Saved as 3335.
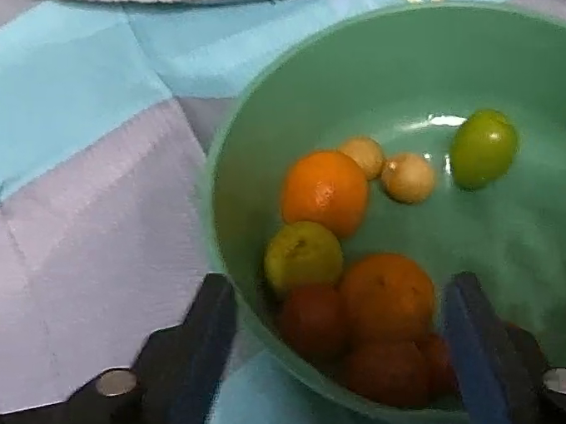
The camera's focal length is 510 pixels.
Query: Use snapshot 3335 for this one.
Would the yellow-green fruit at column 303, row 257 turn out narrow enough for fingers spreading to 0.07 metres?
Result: Yes
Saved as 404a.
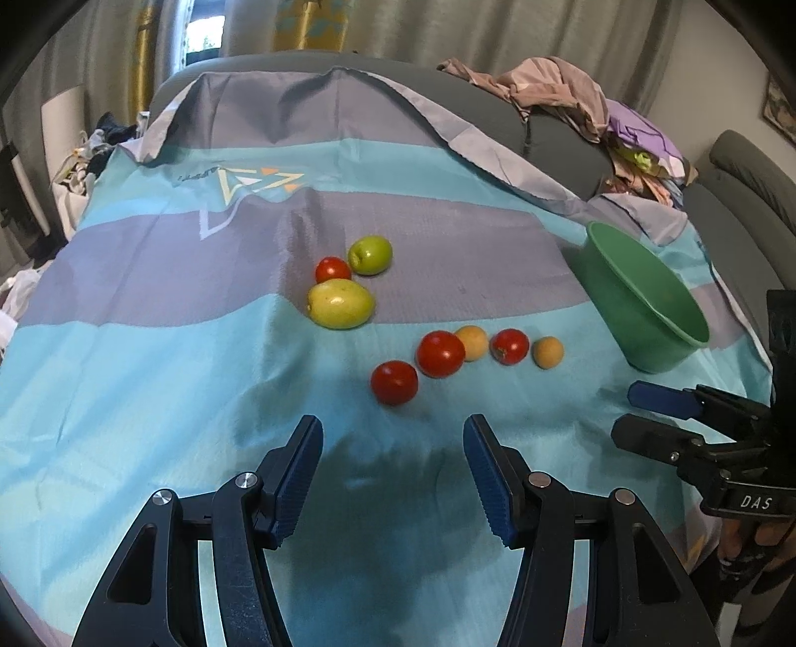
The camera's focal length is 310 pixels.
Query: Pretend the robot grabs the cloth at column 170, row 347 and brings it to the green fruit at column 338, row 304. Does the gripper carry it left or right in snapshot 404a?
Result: right
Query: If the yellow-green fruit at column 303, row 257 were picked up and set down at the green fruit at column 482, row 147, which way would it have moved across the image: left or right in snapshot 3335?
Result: right
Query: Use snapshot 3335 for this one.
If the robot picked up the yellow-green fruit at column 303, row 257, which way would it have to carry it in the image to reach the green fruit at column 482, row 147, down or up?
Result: up
